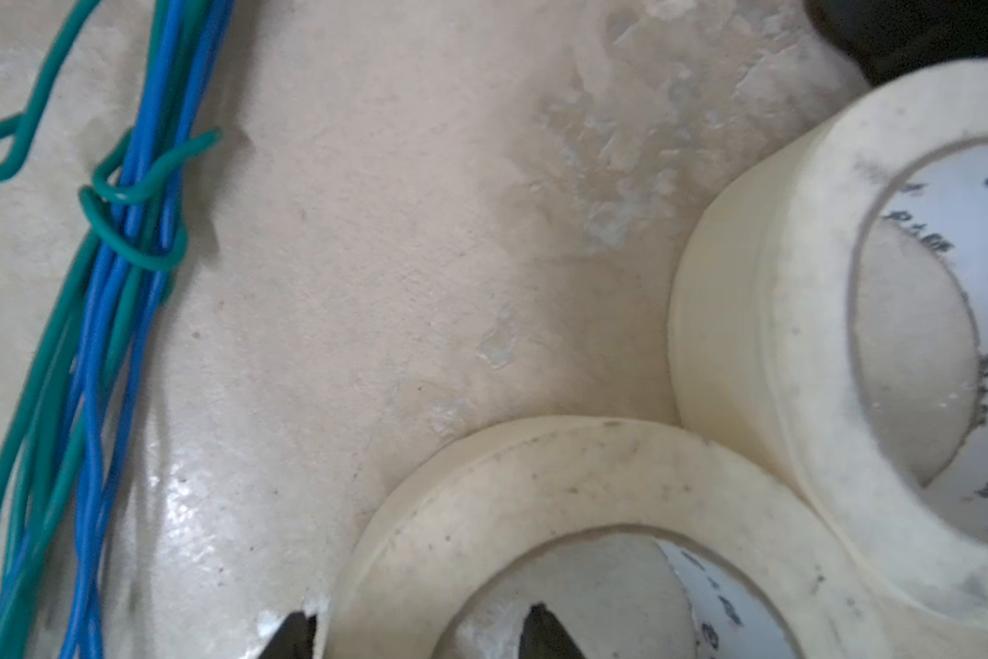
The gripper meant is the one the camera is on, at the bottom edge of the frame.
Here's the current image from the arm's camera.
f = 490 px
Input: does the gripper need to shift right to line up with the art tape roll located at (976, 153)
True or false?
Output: True
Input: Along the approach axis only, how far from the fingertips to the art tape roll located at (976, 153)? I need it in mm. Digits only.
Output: 53
